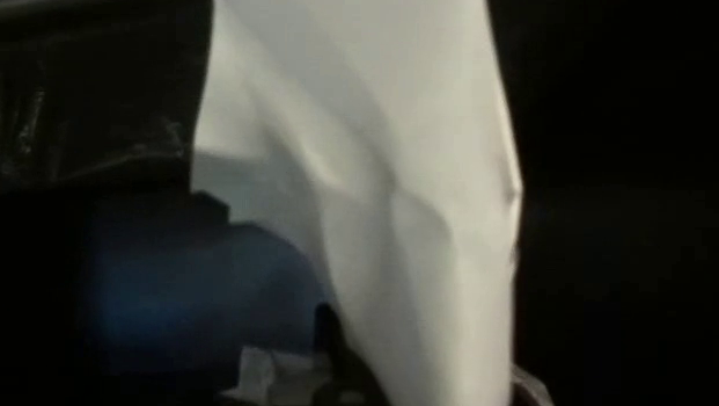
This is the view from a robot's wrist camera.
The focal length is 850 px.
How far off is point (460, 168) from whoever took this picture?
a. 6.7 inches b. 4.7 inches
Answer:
b
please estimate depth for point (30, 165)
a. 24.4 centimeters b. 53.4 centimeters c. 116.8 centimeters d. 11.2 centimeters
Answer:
b
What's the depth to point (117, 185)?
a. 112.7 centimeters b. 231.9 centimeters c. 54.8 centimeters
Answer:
c
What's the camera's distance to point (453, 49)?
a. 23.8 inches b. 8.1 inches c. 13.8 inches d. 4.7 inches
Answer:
d
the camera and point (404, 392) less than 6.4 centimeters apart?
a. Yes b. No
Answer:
b
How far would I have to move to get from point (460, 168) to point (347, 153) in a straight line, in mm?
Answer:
17 millimeters.
